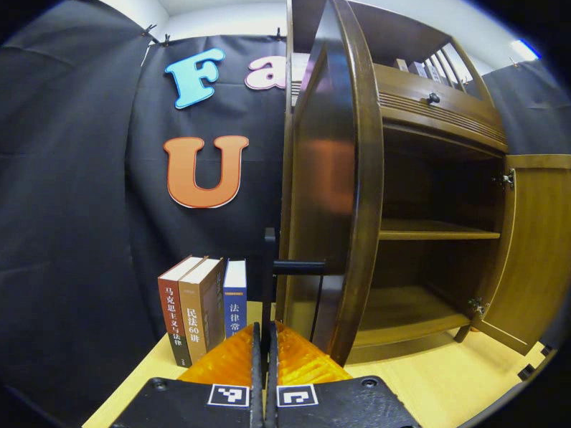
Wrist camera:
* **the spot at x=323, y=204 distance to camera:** 16.9 cm
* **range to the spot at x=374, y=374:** 36.0 cm
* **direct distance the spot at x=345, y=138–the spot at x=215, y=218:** 68.4 cm
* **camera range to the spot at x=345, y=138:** 12.4 cm
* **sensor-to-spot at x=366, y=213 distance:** 11.3 cm
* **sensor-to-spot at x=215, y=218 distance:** 74.8 cm
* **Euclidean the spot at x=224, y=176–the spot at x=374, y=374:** 77.3 cm
